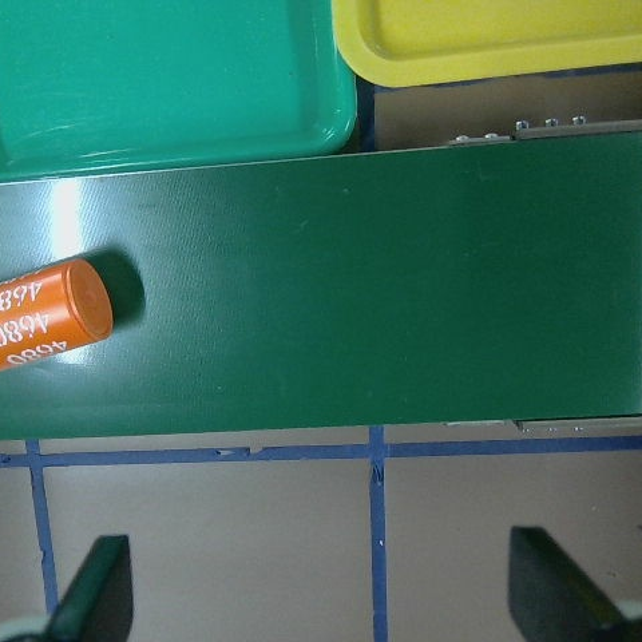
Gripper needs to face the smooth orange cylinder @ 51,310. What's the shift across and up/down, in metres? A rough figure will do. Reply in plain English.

Jog 0.13 metres to the left and 0.04 metres up.

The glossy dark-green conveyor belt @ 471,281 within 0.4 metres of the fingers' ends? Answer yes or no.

Yes.

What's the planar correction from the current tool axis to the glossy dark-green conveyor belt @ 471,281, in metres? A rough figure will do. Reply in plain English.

To line the gripper up with the glossy dark-green conveyor belt @ 471,281 in its own frame, it should move 0.09 metres to the right and 0.06 metres up.

